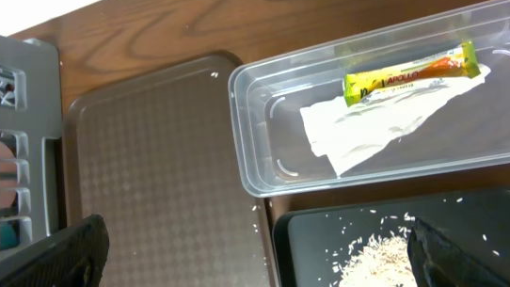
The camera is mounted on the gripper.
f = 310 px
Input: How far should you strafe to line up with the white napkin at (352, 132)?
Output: It comes to 0.109 metres right.
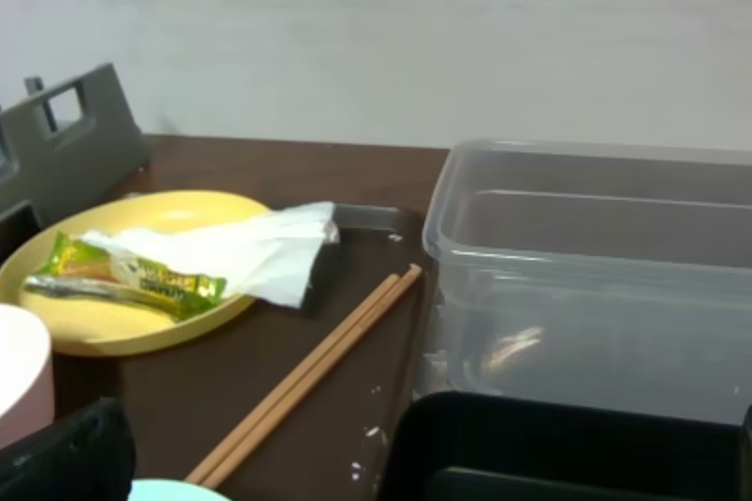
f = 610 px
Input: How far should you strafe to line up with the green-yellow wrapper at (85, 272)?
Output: It comes to 0.222 metres left.
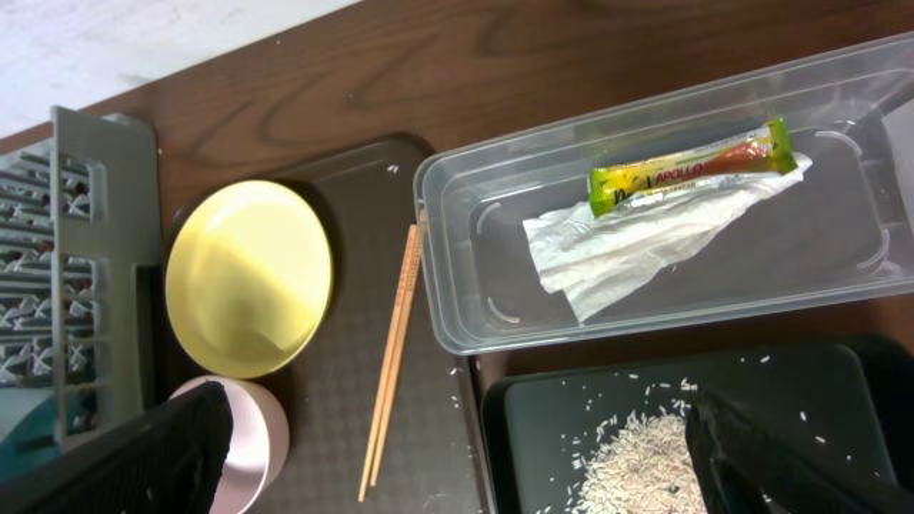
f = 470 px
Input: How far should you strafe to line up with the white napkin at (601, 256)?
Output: It comes to 0.110 metres right.
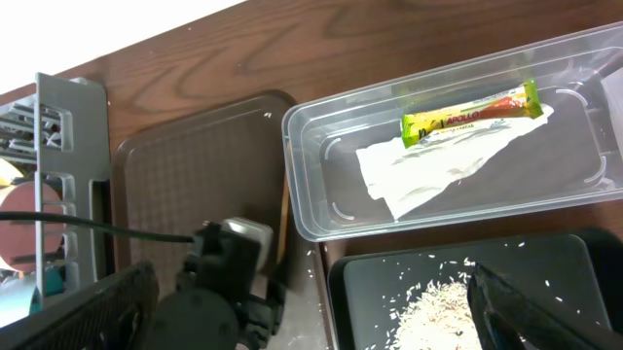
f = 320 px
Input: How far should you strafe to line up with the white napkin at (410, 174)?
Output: It comes to 0.109 metres right.
